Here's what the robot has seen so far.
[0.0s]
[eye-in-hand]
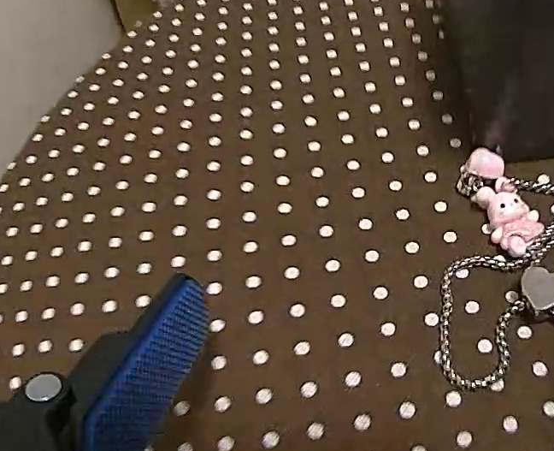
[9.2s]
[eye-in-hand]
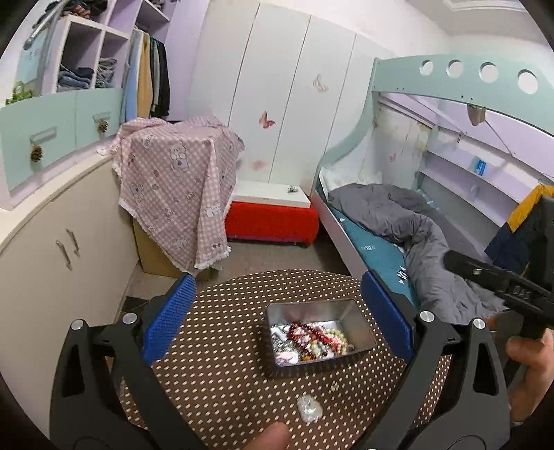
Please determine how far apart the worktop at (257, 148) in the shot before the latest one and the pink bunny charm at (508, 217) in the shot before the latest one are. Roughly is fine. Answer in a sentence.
A straight line from the worktop at (257, 148) in the shot before the latest one to the pink bunny charm at (508, 217) in the shot before the latest one would be 9 cm long.

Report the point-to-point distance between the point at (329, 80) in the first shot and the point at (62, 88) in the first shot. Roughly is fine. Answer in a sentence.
The distance separating the point at (329, 80) in the first shot and the point at (62, 88) in the first shot is roughly 87 cm.

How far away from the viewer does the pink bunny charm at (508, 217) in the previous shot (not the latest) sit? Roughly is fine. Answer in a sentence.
The pink bunny charm at (508, 217) in the previous shot (not the latest) sits 14 cm from the camera.

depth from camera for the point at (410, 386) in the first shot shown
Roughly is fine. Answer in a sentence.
In camera coordinates, the point at (410, 386) in the first shot shown has a depth of 13 cm.

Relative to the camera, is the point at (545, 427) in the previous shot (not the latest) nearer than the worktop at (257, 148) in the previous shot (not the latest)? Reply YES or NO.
YES.

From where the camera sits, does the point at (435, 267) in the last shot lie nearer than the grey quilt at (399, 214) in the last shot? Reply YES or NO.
YES.

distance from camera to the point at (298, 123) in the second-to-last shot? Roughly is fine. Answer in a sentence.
The distance from the camera to the point at (298, 123) in the second-to-last shot is 19 cm.

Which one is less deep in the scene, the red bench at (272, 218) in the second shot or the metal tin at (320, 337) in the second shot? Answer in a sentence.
Of the red bench at (272, 218) in the second shot and the metal tin at (320, 337) in the second shot, the shallower in depth is the metal tin.

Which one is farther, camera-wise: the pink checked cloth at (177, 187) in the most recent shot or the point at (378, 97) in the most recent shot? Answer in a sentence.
Depth comparison of the pink checked cloth at (177, 187) in the most recent shot and the point at (378, 97) in the most recent shot: the farther is the point at (378, 97) in the most recent shot.

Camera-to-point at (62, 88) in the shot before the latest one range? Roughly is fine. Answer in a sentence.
The estimated depth of the point at (62, 88) in the shot before the latest one from the camera is 92 cm.

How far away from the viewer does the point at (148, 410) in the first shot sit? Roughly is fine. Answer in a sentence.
The photo places the point at (148, 410) in the first shot at a depth of 10 cm.

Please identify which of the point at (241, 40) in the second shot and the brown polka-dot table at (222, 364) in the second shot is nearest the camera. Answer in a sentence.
Of the two, the point at (241, 40) in the second shot and the brown polka-dot table at (222, 364) in the second shot, the one nearest the camera is the brown polka-dot table at (222, 364) in the second shot.

